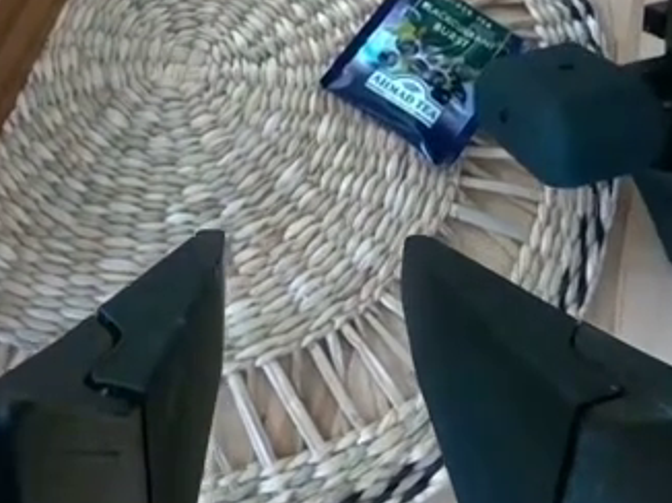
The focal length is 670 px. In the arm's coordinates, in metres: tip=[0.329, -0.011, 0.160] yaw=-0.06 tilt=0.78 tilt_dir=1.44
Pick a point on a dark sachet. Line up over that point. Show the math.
Dark sachet: pixel (431, 64)
Spot straight below the gripper: (267, 372)
Error right in the picture ≈ 0.067 m
Error up in the picture ≈ 0.122 m
Picture right, in the arm's axes = (cos(yaw), sin(yaw)) = (cos(-0.06), sin(-0.06)) = (0.998, -0.060)
Picture up, in the arm's axes = (-sin(yaw), cos(yaw)) = (0.060, 0.998)
Move = error right * picture right + error up * picture up = 0.067 * (0.998, -0.060) + 0.122 * (0.060, 0.998) = (0.074, 0.118) m
New position = tip + move = (0.329, -0.011) + (0.074, 0.118) = (0.403, 0.107) m
Length of the move = sqrt(0.074^2 + 0.118^2) = 0.139 m
Lined up already (within 0.02 m)? 0.139 >= 0.02, so no
